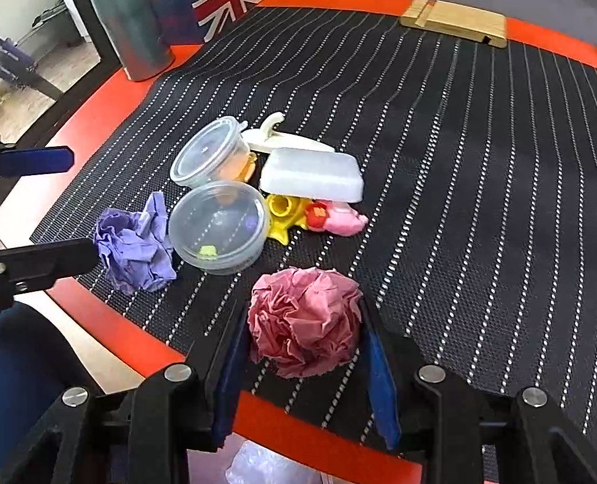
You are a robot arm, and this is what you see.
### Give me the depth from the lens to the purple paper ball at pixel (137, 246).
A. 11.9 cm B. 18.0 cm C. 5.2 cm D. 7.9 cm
B

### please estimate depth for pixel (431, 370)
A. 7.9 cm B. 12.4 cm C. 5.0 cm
A

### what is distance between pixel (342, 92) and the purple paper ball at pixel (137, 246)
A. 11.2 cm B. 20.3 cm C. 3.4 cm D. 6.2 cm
B

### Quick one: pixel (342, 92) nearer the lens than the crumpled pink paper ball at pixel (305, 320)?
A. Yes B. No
B

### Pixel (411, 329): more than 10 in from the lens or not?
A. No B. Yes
A

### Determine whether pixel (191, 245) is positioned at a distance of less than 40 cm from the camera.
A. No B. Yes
B

